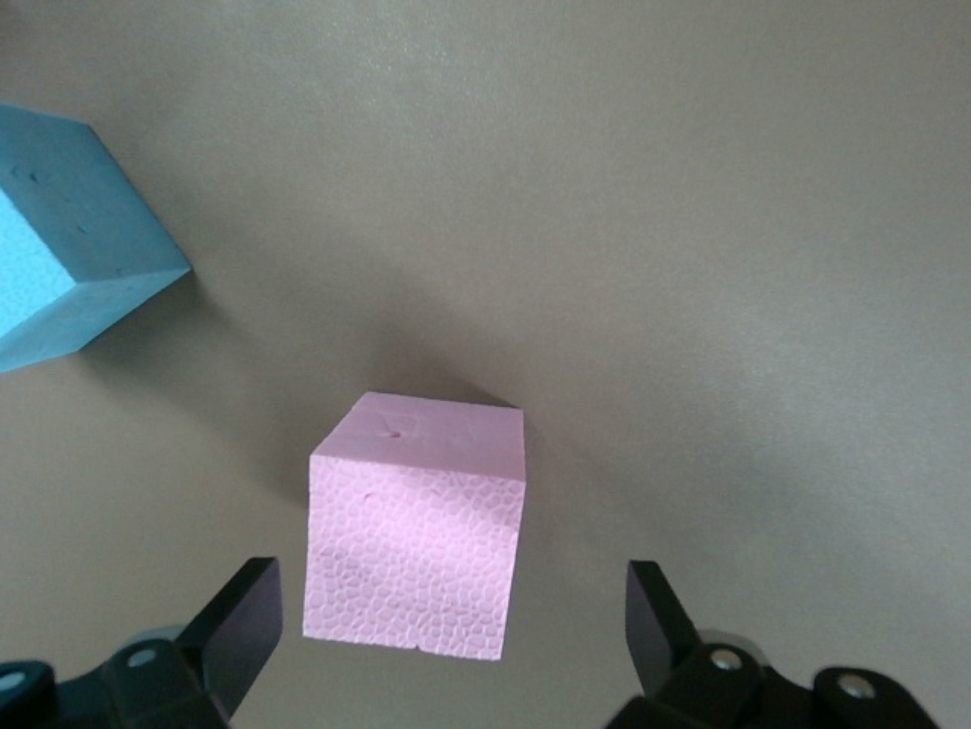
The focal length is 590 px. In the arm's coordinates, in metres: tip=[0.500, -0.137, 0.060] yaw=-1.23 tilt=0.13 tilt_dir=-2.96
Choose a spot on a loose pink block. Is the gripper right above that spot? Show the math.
Loose pink block: at (417, 532)
Going straight down, the gripper lands at: (455, 581)
Gap right in the picture ≈ -0.009 m
Gap up in the picture ≈ 0.016 m
Picture right, in the arm's axes = (cos(yaw), sin(yaw)) = (cos(-1.23), sin(-1.23)) = (0.334, -0.942)
Picture up, in the arm's axes = (-sin(yaw), cos(yaw)) = (0.942, 0.334)
Move = gap right * picture right + gap up * picture up = -0.009 * (0.334, -0.942) + 0.016 * (0.942, 0.334) = (0.012, 0.014) m
Target = tip + move = (0.500, -0.137) + (0.012, 0.014) = (0.512, -0.123) m
Distance to move = sqrt(0.012^2 + 0.014^2) = 0.018 m
Lined up (within 0.02 m)? 0.018 < 0.02, so yes
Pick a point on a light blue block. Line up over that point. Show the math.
Light blue block: at (61, 245)
Going straight down, the gripper lands at: (455, 581)
Gap right in the picture ≈ -0.104 m
Gap up in the picture ≈ 0.098 m
Picture right, in the arm's axes = (cos(yaw), sin(yaw)) = (cos(-1.23), sin(-1.23)) = (0.334, -0.942)
Picture up, in the arm's axes = (-sin(yaw), cos(yaw)) = (0.942, 0.334)
Move = gap right * picture right + gap up * picture up = -0.104 * (0.334, -0.942) + 0.098 * (0.942, 0.334) = (0.058, 0.131) m
Target = tip + move = (0.500, -0.137) + (0.058, 0.131) = (0.558, -0.006) m
Distance to move = sqrt(0.058^2 + 0.131^2) = 0.143 m
Lined up before moving (within 0.02 m)? 0.143 >= 0.02, so no
